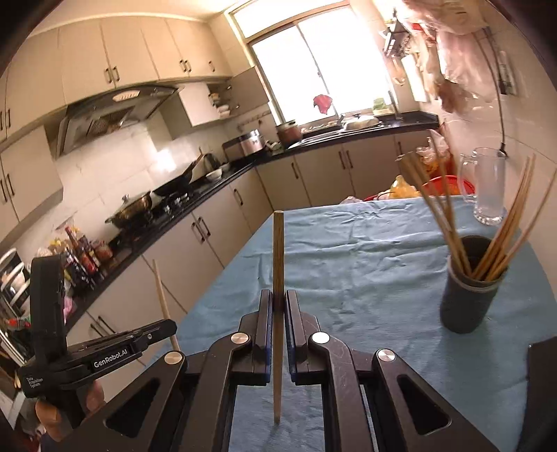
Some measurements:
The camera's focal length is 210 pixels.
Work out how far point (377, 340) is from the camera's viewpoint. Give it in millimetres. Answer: 234
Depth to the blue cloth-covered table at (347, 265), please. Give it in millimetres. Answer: 376
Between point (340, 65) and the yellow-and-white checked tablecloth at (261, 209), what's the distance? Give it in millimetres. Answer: not in view
